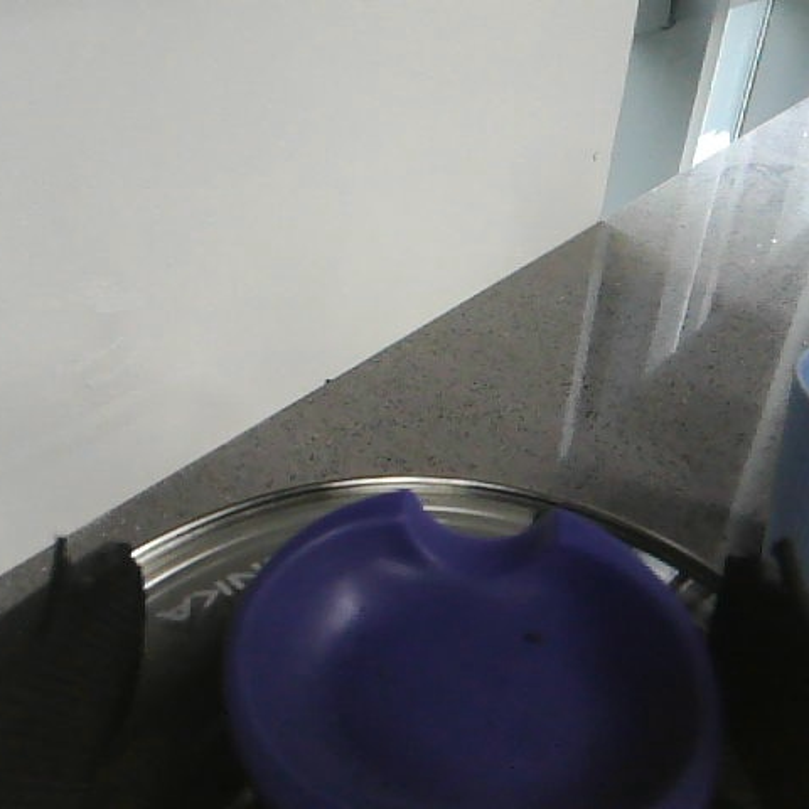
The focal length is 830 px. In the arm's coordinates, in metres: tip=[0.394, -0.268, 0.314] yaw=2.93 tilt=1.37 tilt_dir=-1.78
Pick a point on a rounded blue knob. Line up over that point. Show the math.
Rounded blue knob: at (467, 666)
Going straight down, the gripper lands at: (431, 607)
Offset right in the picture: about 0.005 m
Offset up in the picture: about -0.008 m
Picture right, in the arm's axes = (cos(yaw), sin(yaw)) = (cos(2.93), sin(2.93)) = (-0.978, 0.210)
Picture up, in the arm's axes = (-sin(yaw), cos(yaw)) = (-0.210, -0.978)
Move = offset right * picture right + offset up * picture up = 0.005 * (-0.978, 0.210) + (-0.008) * (-0.210, -0.978) = (-0.003, 0.009) m
Goal = tip + move = (0.394, -0.268) + (-0.003, 0.009) = (0.391, -0.259) m
Length of the move = sqrt((-0.003)^2 + 0.009^2) = 0.009 m
Lined up before the move (within 0.02 m)? 0.009 < 0.02, so yes
